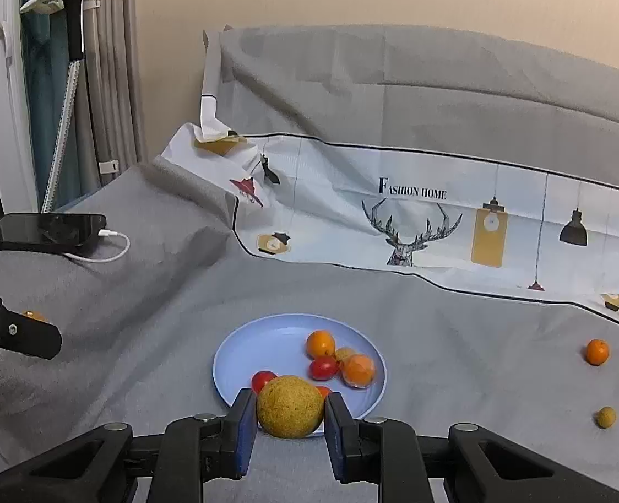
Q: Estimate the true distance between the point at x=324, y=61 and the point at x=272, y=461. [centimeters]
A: Approximately 67.2cm.
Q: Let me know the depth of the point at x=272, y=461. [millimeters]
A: Approximately 353mm.
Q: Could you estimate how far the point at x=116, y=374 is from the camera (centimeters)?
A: Approximately 44.2cm.
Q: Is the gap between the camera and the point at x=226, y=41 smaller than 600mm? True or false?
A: False.
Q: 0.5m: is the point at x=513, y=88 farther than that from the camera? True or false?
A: True.
